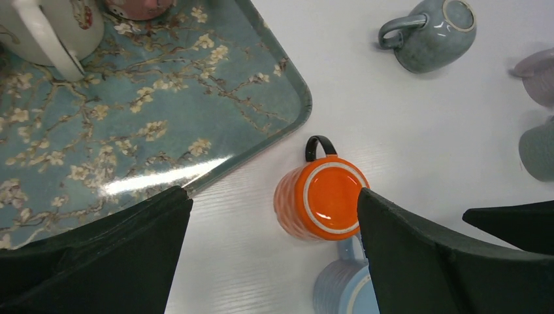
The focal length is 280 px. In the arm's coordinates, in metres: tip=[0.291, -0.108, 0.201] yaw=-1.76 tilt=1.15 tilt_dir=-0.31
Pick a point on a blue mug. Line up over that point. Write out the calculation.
Blue mug: at (343, 288)
Spot straight below the gripper: (237, 213)
Offset right in the picture ≈ 0.095 m
Offset up in the picture ≈ -0.072 m
Picture right, in the arm's axes = (cos(yaw), sin(yaw)) = (cos(-1.76), sin(-1.76)) = (-0.188, -0.982)
Picture up, in the arm's axes = (-sin(yaw), cos(yaw)) = (0.982, -0.188)
Move = offset right · picture right + offset up · picture up = 0.095 · (-0.188, -0.982) + (-0.072) · (0.982, -0.188) = (-0.089, -0.080) m
Target = tip + move = (0.291, -0.108) + (-0.089, -0.080) = (0.202, -0.188) m
Length of the move = √((-0.089)² + (-0.080)²) = 0.120 m
Lined up already (within 0.02 m)? 0.120 ≥ 0.02, so no
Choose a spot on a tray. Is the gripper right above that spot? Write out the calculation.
Tray: at (191, 95)
Spot straight below the gripper: (237, 213)
Offset right in the picture ≈ -0.062 m
Offset up in the picture ≈ 0.137 m
Picture right, in the arm's axes = (cos(yaw), sin(yaw)) = (cos(-1.76), sin(-1.76)) = (-0.188, -0.982)
Picture up, in the arm's axes = (-sin(yaw), cos(yaw)) = (0.982, -0.188)
Move = offset right · picture right + offset up · picture up = -0.062 · (-0.188, -0.982) + 0.137 · (0.982, -0.188) = (0.146, 0.035) m
Target = tip + move = (0.291, -0.108) + (0.146, 0.035) = (0.437, -0.073) m
Length of the move = √(0.146² + 0.035²) = 0.150 m
Lined up (within 0.02 m)? 0.150 ≥ 0.02, so no
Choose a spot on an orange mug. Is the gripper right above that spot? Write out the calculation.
Orange mug: at (318, 189)
Spot straight below the gripper: (237, 213)
Offset right in the picture ≈ 0.070 m
Offset up in the picture ≈ 0.019 m
Picture right, in the arm's axes = (cos(yaw), sin(yaw)) = (cos(-1.76), sin(-1.76)) = (-0.188, -0.982)
Picture up, in the arm's axes = (-sin(yaw), cos(yaw)) = (0.982, -0.188)
Move = offset right · picture right + offset up · picture up = 0.070 · (-0.188, -0.982) + 0.019 · (0.982, -0.188) = (0.005, -0.072) m
Target = tip + move = (0.291, -0.108) + (0.005, -0.072) = (0.296, -0.180) m
Length of the move = √(0.005² + (-0.072)²) = 0.072 m
Lined up (within 0.02 m)? 0.072 ≥ 0.02, so no
